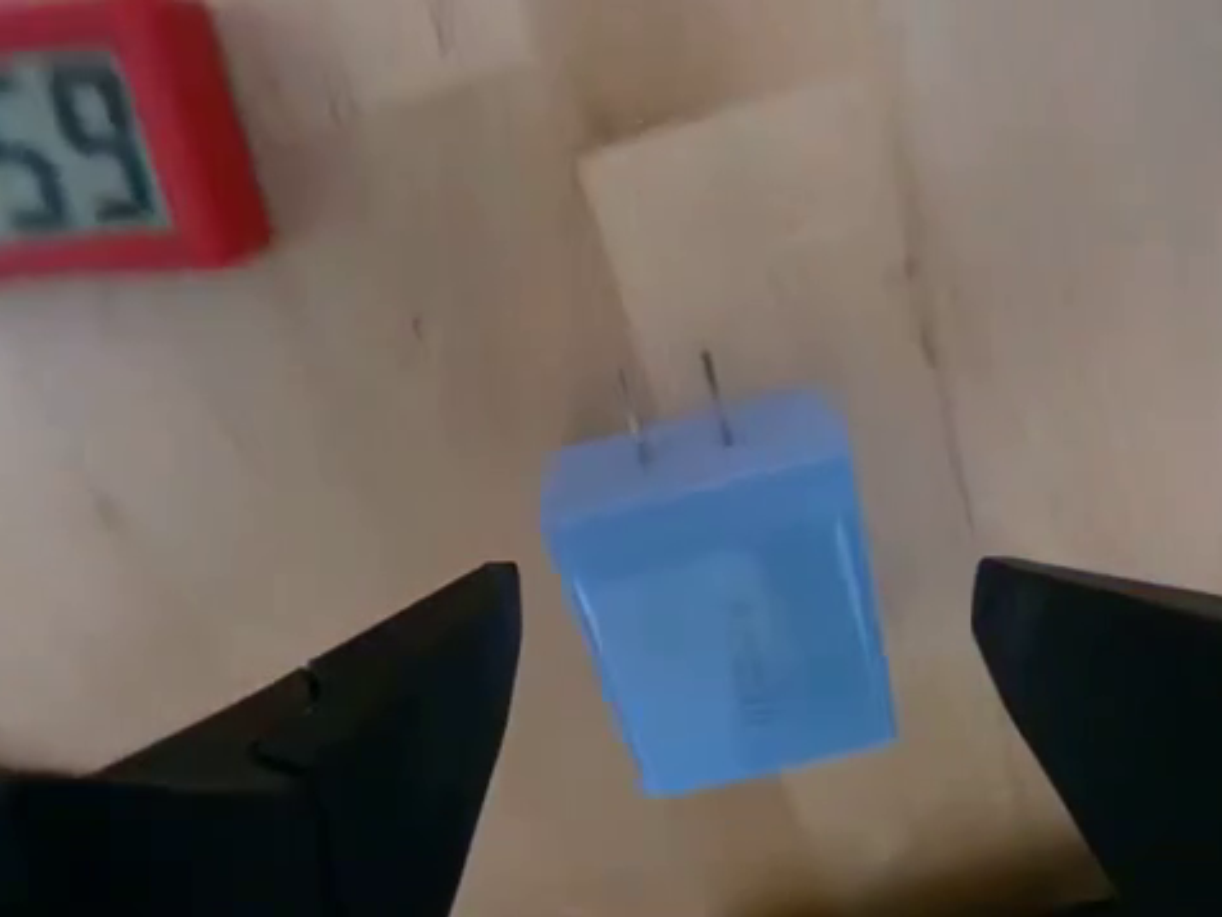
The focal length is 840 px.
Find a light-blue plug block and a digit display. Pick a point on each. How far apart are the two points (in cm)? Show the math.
Light-blue plug block: at (723, 595), depth ≈ 11.1 cm
Digit display: at (21, 142), depth ≈ 10.5 cm
Difference across the image ≈ 10.7 cm
Depth difference = 11.1 − 10.5 = 0.6 cm
Distance = √(difference across the image² + depth difference²) = √(10.7² + 0.6²) = 10.7 cm
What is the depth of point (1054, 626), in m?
0.088
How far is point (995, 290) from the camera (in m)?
0.133
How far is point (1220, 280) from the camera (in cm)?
13.5
